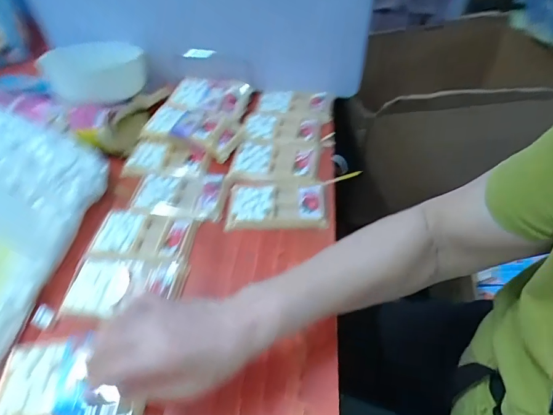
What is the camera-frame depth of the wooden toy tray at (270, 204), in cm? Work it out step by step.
Opposite edges: (228, 208), (326, 205)
True size across the line of sight ≈ 13.7 cm
Apparent size = √((326 − 228)² + (208 − 205)²) = 98 px
Focal length ≈ 380 px
Distance = focal length × true size / apparent size = 380 × 13.7 / 98 = 53.1 cm
